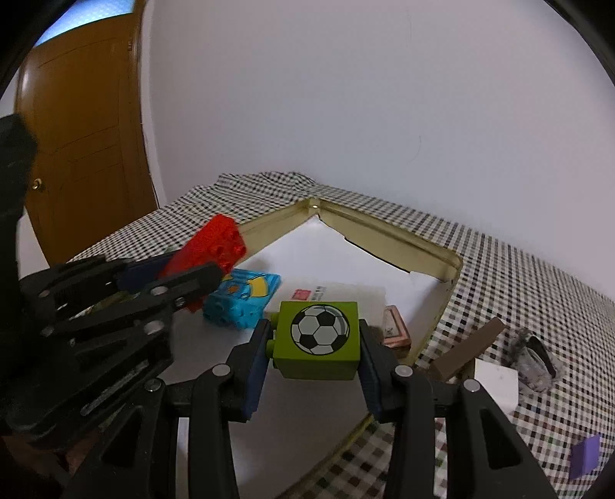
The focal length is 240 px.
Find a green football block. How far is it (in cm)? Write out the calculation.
Position in the image: (317, 335)
Endpoints: (274, 340), (359, 341)
Span in pixels = √((359 − 274)² + (341 − 340)²) = 85 px
Physical span ≈ 3.9 cm
Depth = focal length × physical span ÷ span in pixels = 240 × 3.9 ÷ 85 = 11.0 cm
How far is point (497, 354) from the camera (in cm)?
18.1
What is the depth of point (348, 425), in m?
0.15
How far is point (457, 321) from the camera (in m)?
0.23
